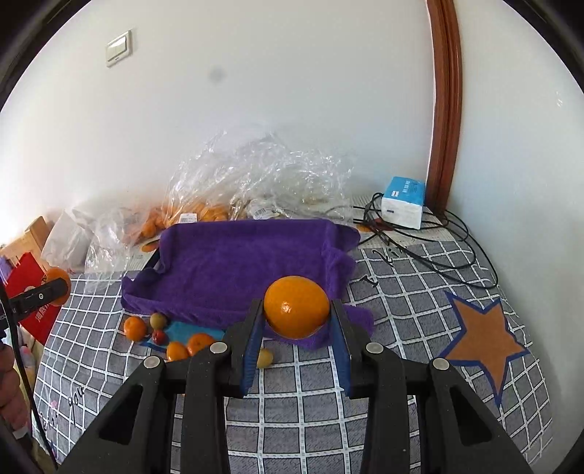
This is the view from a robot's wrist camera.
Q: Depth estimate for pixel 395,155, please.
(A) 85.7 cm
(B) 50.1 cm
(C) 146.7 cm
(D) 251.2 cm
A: (B) 50.1 cm
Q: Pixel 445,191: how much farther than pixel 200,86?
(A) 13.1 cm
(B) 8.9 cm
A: (A) 13.1 cm
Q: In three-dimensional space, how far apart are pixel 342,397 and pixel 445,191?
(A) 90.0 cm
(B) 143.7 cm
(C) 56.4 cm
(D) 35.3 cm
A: (C) 56.4 cm
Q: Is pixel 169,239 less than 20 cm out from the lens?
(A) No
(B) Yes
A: (A) No
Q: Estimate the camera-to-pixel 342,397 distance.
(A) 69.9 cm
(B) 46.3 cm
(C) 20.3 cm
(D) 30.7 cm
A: (C) 20.3 cm
